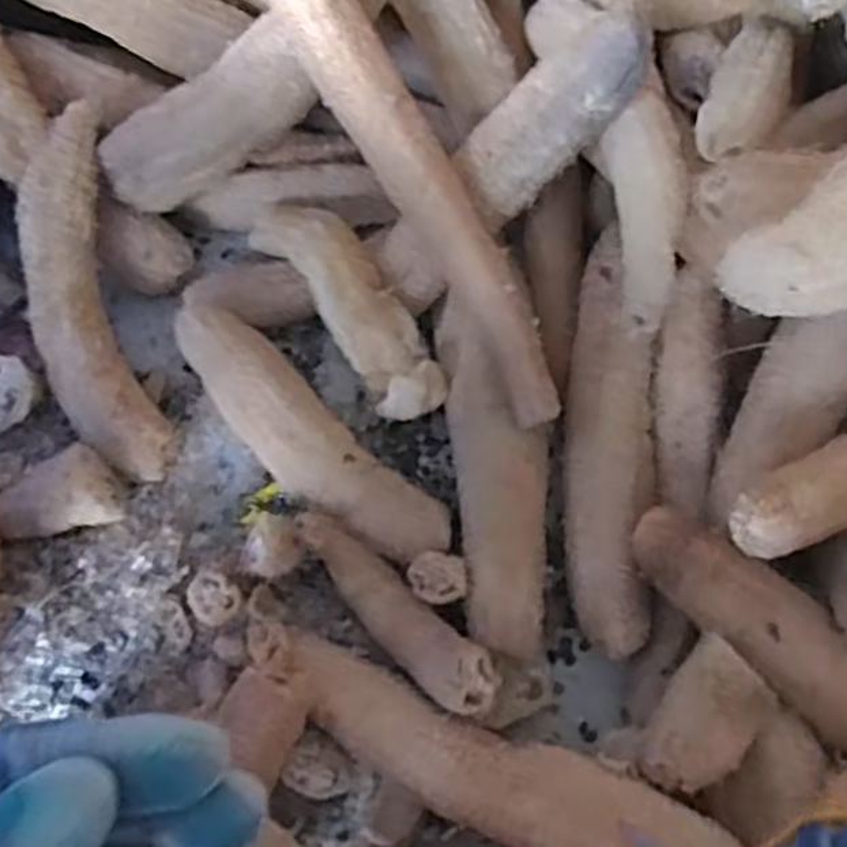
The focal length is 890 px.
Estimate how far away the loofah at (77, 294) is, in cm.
73.8
